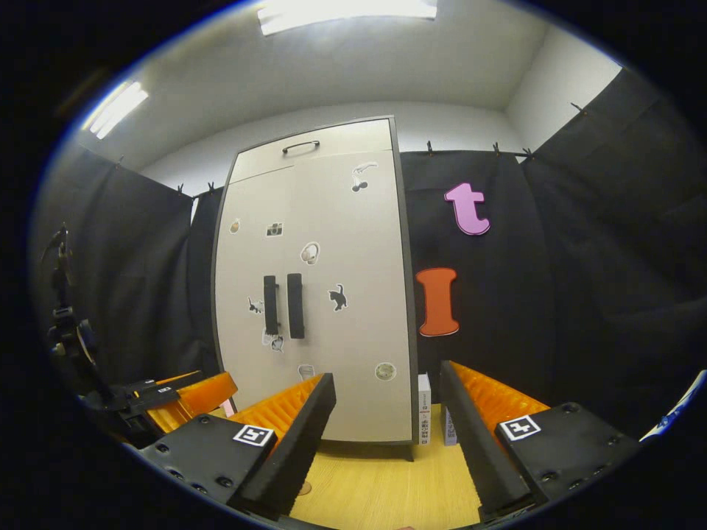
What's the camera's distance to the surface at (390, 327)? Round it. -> Around 44 centimetres.
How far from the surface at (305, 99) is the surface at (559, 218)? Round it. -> Roughly 235 centimetres in a straight line.
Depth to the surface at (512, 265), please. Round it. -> 85 centimetres or so.
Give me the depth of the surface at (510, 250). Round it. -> I'd estimate 86 centimetres.
